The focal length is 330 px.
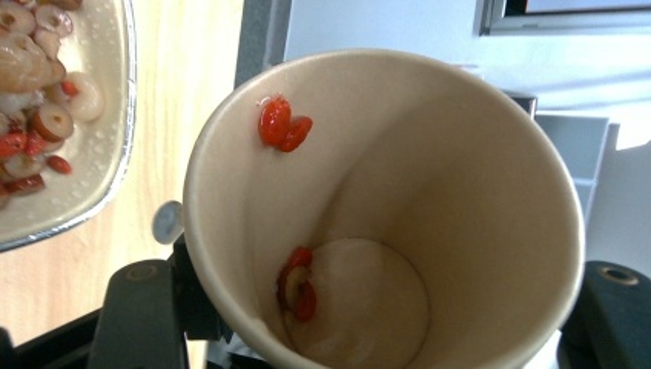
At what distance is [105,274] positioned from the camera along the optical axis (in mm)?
307

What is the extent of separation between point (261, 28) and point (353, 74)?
157.4cm

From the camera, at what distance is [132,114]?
0.555 ft

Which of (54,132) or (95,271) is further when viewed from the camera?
(95,271)

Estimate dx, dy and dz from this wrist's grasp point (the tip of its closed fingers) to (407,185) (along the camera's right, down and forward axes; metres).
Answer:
(0.021, -0.006, 0.008)

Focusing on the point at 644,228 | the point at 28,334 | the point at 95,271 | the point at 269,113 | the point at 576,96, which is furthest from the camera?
the point at 644,228

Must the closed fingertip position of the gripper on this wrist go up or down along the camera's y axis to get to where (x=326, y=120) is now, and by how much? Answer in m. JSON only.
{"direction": "up", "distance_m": 0.025}

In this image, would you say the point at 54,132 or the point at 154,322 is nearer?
the point at 154,322

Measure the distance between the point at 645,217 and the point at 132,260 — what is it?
2.352 m

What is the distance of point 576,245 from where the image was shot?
64 mm

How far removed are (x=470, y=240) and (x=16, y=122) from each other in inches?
7.11

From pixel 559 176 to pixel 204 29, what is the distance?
1.313 ft

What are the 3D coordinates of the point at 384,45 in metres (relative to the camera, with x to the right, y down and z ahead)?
(0.254, -0.588, 1.411)

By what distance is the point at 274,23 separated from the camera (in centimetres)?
157.0

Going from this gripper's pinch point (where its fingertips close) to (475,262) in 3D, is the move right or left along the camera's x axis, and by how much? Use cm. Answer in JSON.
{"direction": "right", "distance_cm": 3.3}

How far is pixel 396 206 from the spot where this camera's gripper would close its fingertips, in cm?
2.6

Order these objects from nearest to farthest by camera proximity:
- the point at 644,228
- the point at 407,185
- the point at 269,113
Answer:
the point at 269,113 → the point at 407,185 → the point at 644,228

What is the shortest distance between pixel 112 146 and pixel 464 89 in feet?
0.539

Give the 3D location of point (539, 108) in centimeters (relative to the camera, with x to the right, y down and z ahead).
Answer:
(115.6, -40.8, 178.2)

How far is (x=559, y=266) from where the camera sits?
0.211 feet

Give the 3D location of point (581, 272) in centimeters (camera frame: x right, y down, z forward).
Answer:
(4.7, 1.6, 6.1)

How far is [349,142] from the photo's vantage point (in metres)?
0.110

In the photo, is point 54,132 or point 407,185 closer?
point 407,185

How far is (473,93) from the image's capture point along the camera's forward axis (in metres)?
0.087

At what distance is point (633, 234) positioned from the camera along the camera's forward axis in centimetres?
176.9

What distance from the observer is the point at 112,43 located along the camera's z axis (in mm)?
162

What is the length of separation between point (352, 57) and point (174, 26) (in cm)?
32.4
